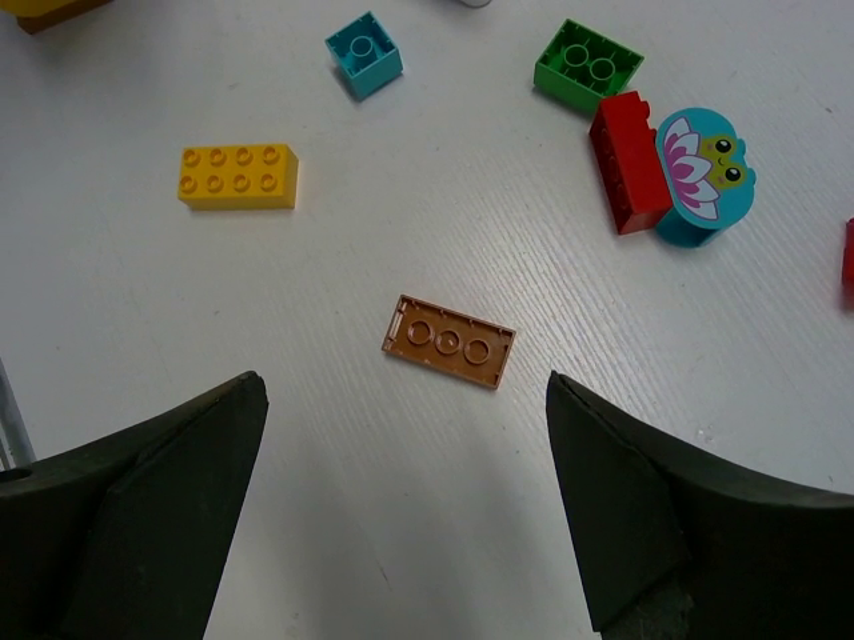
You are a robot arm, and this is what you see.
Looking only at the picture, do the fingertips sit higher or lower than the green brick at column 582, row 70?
Lower
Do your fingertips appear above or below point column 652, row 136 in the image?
Below
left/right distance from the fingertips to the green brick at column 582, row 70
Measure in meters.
Right by 0.089 m
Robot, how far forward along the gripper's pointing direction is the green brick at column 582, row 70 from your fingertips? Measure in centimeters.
20.5 cm
